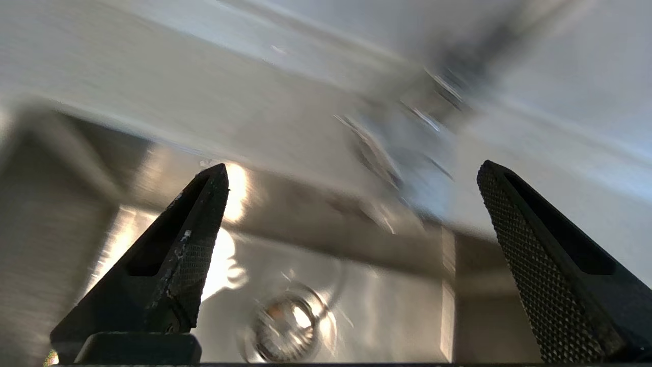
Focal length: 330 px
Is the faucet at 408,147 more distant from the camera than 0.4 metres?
no
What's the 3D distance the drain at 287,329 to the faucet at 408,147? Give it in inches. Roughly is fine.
I'd say 11 inches.
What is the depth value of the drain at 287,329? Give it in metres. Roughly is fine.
It's about 0.42 metres away.
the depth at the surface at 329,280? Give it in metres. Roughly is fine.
It's about 0.46 metres away.
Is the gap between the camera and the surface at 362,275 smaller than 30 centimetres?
no
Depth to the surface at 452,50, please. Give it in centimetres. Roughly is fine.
The camera is 24 centimetres from the surface at 452,50.
